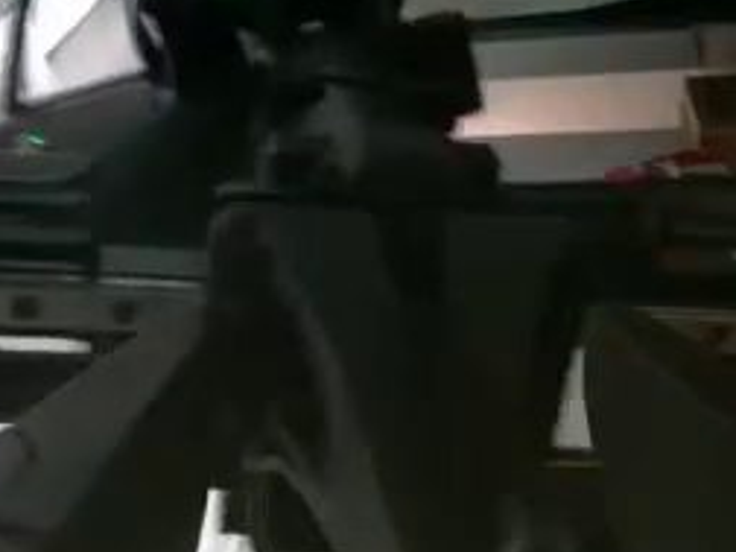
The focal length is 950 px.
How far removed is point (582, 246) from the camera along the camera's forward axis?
0.541ft

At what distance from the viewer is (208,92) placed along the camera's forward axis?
10.08 inches

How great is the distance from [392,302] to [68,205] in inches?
2.89

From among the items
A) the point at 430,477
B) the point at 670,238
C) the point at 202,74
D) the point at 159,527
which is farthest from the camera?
the point at 202,74

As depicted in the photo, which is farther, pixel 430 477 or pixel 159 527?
pixel 430 477

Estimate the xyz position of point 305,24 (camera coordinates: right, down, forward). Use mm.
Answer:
(-20, -78, 286)

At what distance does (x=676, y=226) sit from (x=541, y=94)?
6.075 m

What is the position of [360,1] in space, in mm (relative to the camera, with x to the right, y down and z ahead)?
(-3, -87, 293)

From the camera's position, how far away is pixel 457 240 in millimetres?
162

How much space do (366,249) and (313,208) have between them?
0.044 feet

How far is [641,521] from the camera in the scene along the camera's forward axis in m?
0.098

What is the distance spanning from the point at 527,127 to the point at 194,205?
615.3 cm

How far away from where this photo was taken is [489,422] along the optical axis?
0.140 m

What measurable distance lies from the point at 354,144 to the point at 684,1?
5883 millimetres

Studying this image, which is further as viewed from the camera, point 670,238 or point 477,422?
point 670,238

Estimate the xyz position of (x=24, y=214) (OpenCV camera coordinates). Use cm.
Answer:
(-6.8, -1.2, 18.3)

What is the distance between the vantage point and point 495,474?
135mm

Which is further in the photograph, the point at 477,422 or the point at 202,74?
the point at 202,74

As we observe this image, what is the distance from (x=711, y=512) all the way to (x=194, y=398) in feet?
0.153

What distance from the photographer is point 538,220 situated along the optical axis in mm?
167

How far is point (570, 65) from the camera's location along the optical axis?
595.0 centimetres

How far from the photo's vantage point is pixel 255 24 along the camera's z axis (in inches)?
10.89

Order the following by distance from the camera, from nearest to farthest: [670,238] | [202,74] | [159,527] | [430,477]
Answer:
[159,527], [430,477], [670,238], [202,74]
